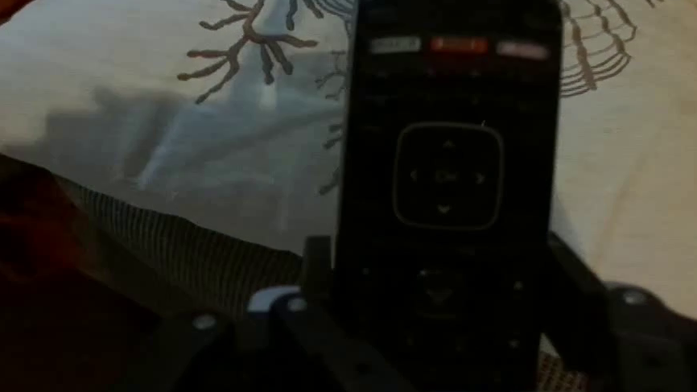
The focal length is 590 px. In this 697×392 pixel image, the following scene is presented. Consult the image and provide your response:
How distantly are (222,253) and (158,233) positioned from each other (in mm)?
51

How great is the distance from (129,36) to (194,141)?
6.3 centimetres

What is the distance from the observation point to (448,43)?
143 millimetres

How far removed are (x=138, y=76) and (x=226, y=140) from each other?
53 millimetres

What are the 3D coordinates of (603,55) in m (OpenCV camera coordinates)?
(0.126, -0.070, 0.299)

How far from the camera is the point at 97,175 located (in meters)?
0.275

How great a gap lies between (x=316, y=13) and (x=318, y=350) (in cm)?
22.1

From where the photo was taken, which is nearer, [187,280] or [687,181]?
[687,181]

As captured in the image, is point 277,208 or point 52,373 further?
point 52,373

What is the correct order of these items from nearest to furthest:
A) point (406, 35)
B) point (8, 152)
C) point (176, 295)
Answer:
point (406, 35)
point (8, 152)
point (176, 295)

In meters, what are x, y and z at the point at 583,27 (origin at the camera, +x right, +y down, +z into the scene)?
(0.120, -0.086, 0.308)

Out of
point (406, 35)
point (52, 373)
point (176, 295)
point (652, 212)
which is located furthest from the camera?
point (52, 373)

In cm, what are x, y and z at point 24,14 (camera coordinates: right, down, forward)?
(-16.2, -9.0, 28.9)

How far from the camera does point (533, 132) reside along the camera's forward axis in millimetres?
146

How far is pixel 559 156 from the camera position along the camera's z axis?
26.2cm

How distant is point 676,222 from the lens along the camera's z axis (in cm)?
25.3

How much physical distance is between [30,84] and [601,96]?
10.56 inches

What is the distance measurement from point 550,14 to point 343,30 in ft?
0.498

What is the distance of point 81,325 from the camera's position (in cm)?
57.9

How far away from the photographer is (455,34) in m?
0.143

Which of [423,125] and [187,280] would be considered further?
[187,280]

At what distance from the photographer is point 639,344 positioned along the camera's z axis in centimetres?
10.3

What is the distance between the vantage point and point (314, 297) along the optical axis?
129mm
